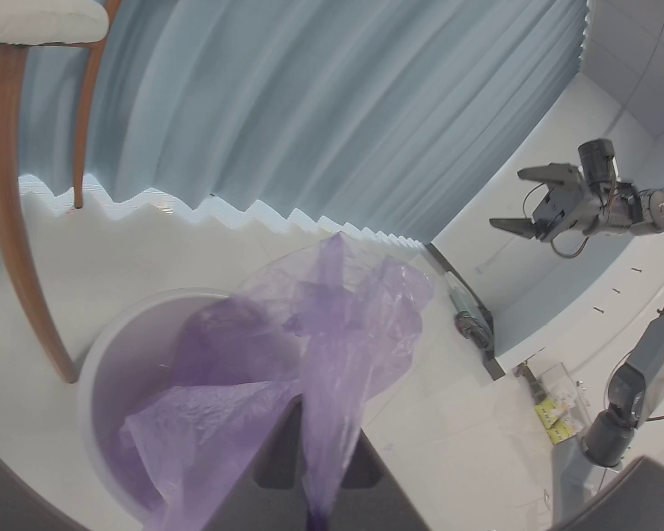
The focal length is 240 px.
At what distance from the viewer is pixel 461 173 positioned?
162.5 cm

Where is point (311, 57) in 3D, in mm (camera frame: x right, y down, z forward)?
(-42, -549, 502)

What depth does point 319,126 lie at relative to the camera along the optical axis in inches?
28.77

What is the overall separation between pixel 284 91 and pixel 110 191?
1.720 ft

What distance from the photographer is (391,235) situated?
1.792 meters

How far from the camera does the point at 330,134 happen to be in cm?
74.2

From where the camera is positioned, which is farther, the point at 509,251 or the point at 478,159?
the point at 509,251

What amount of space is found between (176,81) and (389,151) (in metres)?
0.873

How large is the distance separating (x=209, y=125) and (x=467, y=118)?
4.324 ft

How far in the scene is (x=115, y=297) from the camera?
34.0 centimetres

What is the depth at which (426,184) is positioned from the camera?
1459 mm

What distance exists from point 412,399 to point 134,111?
1061 millimetres

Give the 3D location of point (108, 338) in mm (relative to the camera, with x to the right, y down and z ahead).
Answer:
(-169, 55, 128)

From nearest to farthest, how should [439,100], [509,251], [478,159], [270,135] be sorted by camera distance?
1. [270,135]
2. [439,100]
3. [478,159]
4. [509,251]

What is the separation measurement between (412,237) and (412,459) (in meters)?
1.841

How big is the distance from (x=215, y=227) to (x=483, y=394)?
149.5cm

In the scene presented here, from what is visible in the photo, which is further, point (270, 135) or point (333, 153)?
point (333, 153)

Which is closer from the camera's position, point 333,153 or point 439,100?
point 333,153

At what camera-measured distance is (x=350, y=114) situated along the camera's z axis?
70.5 cm

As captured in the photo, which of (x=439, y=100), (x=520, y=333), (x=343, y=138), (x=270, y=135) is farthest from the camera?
(x=520, y=333)

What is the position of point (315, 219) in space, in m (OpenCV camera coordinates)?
(-0.075, -0.212, 1.074)

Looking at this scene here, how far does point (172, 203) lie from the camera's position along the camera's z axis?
608 mm

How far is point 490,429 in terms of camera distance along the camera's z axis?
2.852ft
